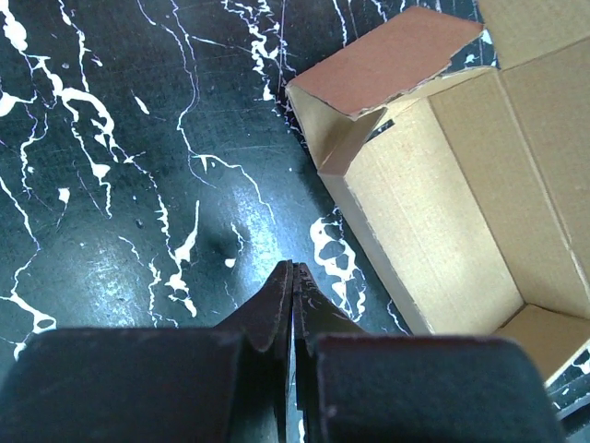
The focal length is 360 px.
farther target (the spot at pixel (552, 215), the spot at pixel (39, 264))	The spot at pixel (552, 215)
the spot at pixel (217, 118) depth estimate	19.5 centimeters
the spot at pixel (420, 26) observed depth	18.0 centimeters
